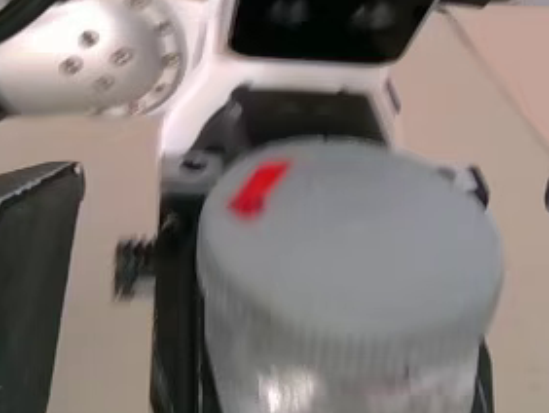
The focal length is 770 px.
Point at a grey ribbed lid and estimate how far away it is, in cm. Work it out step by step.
Position in the image: (363, 265)
Endpoints: (200, 219), (497, 293)
Span in pixels = √((497 - 200)² + (293 - 219)²) = 306 px
Real span ≈ 4.2 cm
Distance = focal length · real span / span in pixels = 770 · 4.2 / 306 = 10.6 cm
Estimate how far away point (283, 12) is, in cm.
15.5
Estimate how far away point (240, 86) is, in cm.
17.9
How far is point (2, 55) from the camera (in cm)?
25.2
